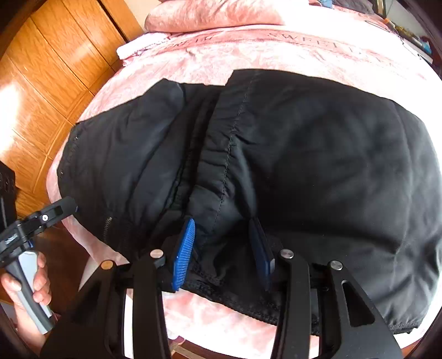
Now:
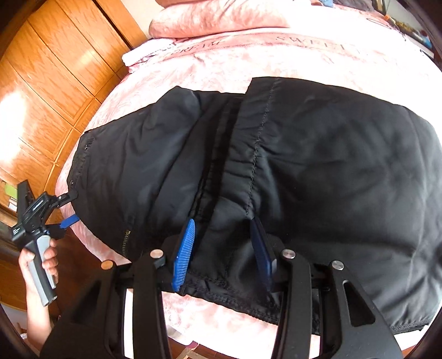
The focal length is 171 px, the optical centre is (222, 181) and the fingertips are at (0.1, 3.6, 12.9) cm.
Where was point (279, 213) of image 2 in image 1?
[253, 202]
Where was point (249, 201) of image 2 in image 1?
[223, 190]
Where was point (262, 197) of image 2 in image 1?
[235, 186]
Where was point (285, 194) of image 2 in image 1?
[259, 183]
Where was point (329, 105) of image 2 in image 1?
[308, 96]
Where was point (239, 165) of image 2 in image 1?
[214, 154]
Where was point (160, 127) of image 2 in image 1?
[145, 118]
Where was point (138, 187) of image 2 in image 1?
[121, 175]
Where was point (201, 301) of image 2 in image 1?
[192, 298]
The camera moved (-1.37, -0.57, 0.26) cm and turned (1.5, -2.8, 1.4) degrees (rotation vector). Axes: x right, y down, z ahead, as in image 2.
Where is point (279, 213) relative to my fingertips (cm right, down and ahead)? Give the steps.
In image 1: (253, 202)
Lens distortion: too large to triangulate
Depth ≈ 11.5 cm
Right of the camera ≈ 4.1 cm
Down from the camera ≈ 2.3 cm
Offset = (right, down, depth) - fingertips = (4.1, 2.3, 11.5) - (0.1, 3.6, 12.9) = (4.0, -1.3, -1.4) cm
Would closing now pinch that exact spot? maybe
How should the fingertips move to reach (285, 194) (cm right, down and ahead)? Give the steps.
In image 1: (259, 183)
Lens distortion: too large to triangulate
Depth ≈ 11.5 cm
Right of the camera ≈ 4.5 cm
Down from the camera ≈ 0.9 cm
Offset = (right, down, depth) - fingertips = (4.5, 0.9, 11.5) - (0.1, 3.6, 12.9) = (4.4, -2.7, -1.4) cm
Would closing now pinch that exact spot? no
